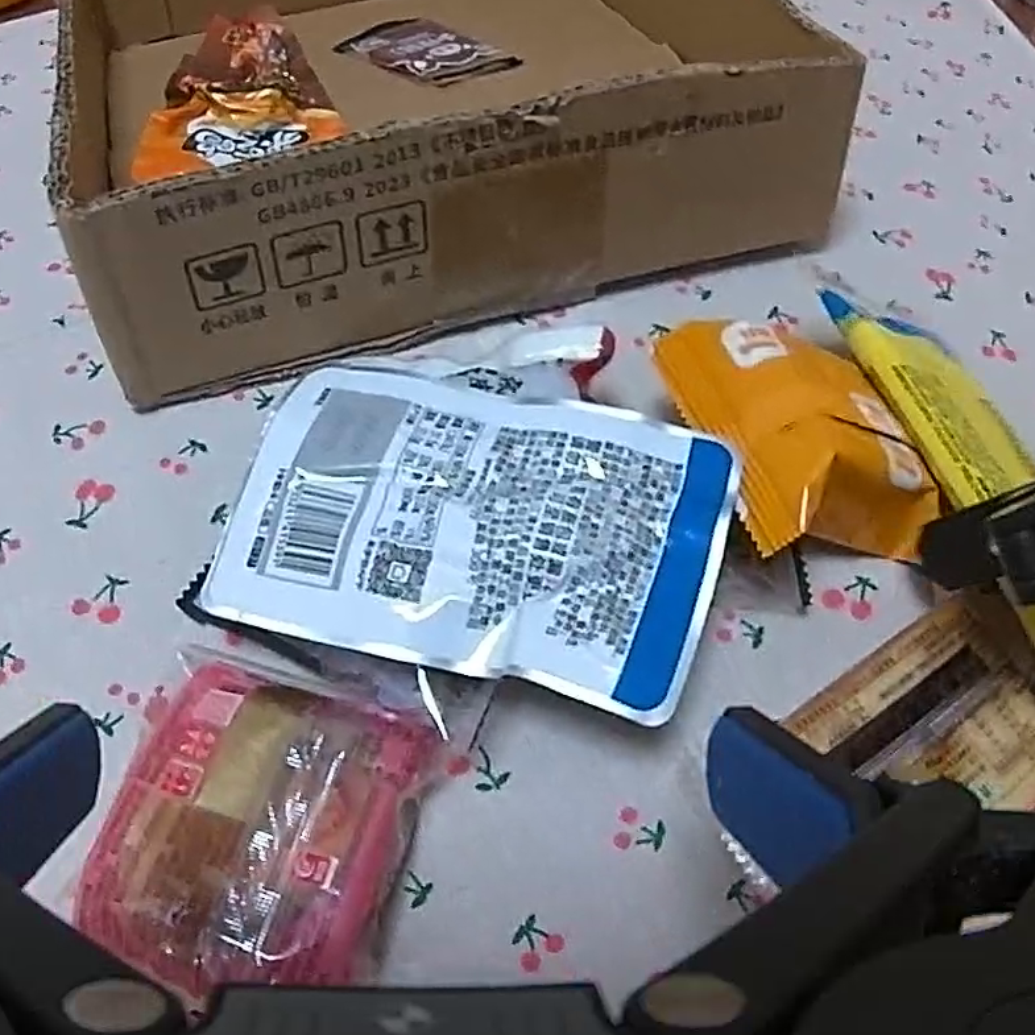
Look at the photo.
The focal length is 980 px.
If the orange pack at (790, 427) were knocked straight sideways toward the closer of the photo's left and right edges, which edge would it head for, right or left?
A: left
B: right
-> B
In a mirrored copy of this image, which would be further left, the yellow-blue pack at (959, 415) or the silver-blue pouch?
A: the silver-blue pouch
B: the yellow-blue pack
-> B
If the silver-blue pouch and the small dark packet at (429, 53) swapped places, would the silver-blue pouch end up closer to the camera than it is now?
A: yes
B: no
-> B
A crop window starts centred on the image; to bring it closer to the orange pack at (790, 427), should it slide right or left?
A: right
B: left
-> A
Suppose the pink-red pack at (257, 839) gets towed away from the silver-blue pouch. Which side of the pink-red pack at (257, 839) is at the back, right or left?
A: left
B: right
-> B
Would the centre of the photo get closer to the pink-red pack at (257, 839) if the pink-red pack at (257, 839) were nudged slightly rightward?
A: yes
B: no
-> A
